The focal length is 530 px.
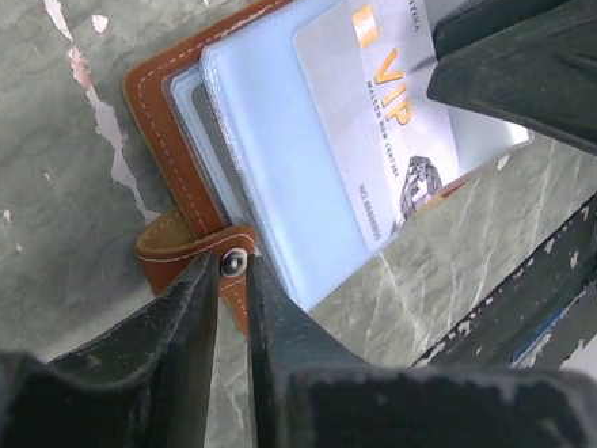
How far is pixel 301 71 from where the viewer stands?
0.499 feet

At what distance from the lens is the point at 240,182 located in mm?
153

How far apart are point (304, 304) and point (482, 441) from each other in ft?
0.487

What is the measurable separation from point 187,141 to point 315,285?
68mm

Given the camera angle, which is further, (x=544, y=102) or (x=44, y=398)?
(x=544, y=102)

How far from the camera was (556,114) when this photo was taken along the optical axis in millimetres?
158

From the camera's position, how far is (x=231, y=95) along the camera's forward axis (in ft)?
0.456

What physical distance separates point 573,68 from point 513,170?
12.9cm

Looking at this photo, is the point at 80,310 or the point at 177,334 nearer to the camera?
the point at 177,334

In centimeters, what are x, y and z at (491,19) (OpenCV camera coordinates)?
(6.3, -6.7, 17.5)

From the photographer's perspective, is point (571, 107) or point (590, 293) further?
point (590, 293)

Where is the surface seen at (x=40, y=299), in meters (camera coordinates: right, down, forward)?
(-0.068, 0.020, 0.135)

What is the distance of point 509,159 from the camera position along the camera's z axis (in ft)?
0.879

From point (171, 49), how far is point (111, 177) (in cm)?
3.7

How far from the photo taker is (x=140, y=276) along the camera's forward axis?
0.153 metres

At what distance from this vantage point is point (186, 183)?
0.146 metres

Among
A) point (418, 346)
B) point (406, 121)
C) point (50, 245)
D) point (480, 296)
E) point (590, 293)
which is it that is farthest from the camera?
point (590, 293)

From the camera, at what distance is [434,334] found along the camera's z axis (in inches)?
10.66

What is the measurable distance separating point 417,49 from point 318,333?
122 millimetres

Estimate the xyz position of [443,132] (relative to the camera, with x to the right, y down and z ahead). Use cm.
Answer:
(5.3, -3.4, 20.1)

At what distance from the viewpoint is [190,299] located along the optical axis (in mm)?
109

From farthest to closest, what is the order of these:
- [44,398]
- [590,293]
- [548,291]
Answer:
[590,293] > [548,291] > [44,398]

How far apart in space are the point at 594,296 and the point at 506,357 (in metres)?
0.106
